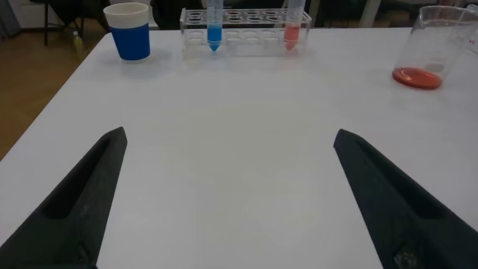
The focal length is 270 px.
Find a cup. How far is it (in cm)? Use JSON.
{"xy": [127, 15], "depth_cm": 43.8}
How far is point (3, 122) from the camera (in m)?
1.579
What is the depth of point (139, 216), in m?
0.254
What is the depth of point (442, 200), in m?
0.266
